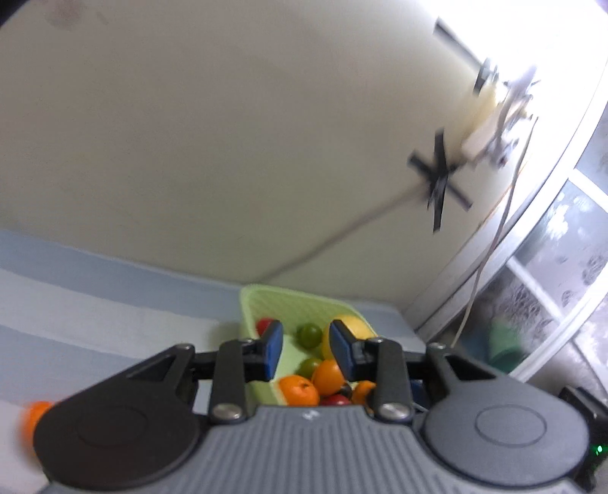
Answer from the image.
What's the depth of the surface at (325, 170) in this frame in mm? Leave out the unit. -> 311
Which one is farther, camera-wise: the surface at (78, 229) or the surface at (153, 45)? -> surface at (78, 229)
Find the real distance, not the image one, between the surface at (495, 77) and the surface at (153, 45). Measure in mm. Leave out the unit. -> 435
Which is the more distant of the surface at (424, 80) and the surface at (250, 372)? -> surface at (424, 80)
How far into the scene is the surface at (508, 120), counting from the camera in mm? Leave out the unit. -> 303
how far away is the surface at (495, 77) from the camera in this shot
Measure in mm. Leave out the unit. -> 285
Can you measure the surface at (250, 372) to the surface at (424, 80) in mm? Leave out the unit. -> 351
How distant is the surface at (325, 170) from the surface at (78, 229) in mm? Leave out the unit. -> 283
